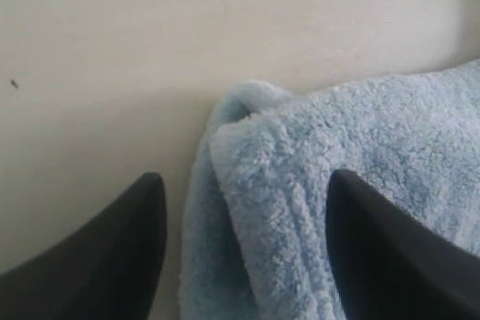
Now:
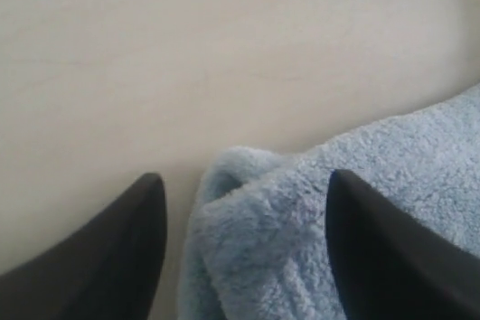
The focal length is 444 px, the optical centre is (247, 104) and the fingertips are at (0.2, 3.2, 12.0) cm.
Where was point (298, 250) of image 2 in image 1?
[306, 177]
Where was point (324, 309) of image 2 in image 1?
[323, 235]
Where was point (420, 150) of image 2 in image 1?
[417, 108]
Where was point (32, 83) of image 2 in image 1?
out of view
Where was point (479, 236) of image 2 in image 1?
[461, 193]
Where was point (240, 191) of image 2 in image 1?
[258, 115]
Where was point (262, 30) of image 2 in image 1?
out of view
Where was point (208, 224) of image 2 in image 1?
[227, 141]
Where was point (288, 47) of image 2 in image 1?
out of view
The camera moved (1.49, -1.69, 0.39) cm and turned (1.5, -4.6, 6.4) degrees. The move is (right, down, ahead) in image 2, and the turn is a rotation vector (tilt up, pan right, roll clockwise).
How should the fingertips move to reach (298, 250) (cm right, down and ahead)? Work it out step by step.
In image 1: (306, 177)
Lens distortion: small
Without the rotation = (306, 177) rotated by (-1.5, 4.6, -6.4) degrees = (352, 181)
Shift in y = 181 − 250 = -69 px
Pixels from centre = 181 − 104 = 77 px
Depth = (focal length × move down − pixels from centre × move ahead) ÷ shift = (444 × (-1.69) − 77 × 0.39) ÷ (-69) = (-750.36 − 30.03) ÷ (-69) = -780.39 ÷ (-69) = 11.3 cm
Right of the camera = (x − centre x) × depth ÷ focal length = (298 − 247) × 11.3 ÷ 444 = 1.3 cm
Down from the camera = (y − centre y) × depth ÷ focal length = (250 − 104) × 11.3 ÷ 444 = 3.7 cm
From the fingertips = (right, down, depth) − fingertips = (1.3, 3.7, 11.3) − (0.2, 3.2, 12.0) = (1.1, 0.5, -0.7) cm
Would closing now pinch that exact spot? yes
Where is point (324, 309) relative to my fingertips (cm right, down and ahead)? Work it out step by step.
In image 1: (323, 235)
Lens distortion: small
Without the rotation = (323, 235) rotated by (-1.5, 4.6, -6.4) degrees = (376, 239)
Shift in y = 239 − 309 = -70 px
Pixels from centre = 239 − 104 = 135 px
Depth = (focal length × move down − pixels from centre × move ahead) ÷ shift = (444 × (-1.69) − 135 × 0.39) ÷ (-70) = (-750.36 − 52.65) ÷ (-70) = -803.01 ÷ (-70) = 11.5 cm
Right of the camera = (x − centre x) × depth ÷ focal length = (324 − 247) × 11.5 ÷ 444 = 2.0 cm
Down from the camera = (y − centre y) × depth ÷ focal length = (309 − 104) × 11.5 ÷ 444 = 5.3 cm
From the fingertips = (right, down, depth) − fingertips = (2.0, 5.3, 11.5) − (0.2, 3.2, 12.0) = (1.8, 2.1, -0.5) cm
Would closing now pinch that exact spot? maybe
